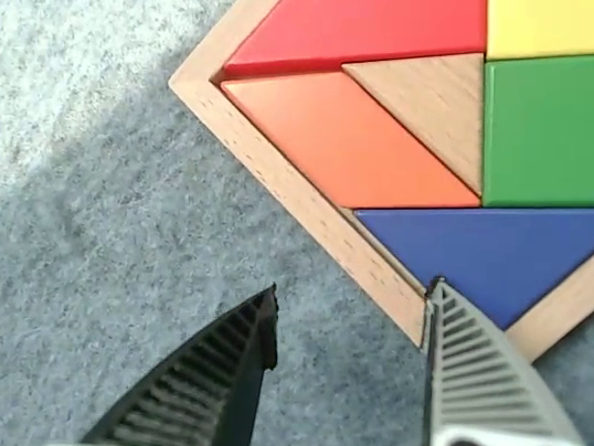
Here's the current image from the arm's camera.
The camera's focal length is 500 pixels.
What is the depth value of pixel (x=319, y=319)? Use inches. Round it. 6 in.
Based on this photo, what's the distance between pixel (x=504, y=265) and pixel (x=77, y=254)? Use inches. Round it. 5 in.
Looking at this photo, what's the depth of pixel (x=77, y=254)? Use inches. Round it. 6 in.
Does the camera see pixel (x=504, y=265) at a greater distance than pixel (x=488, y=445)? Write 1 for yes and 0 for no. 1
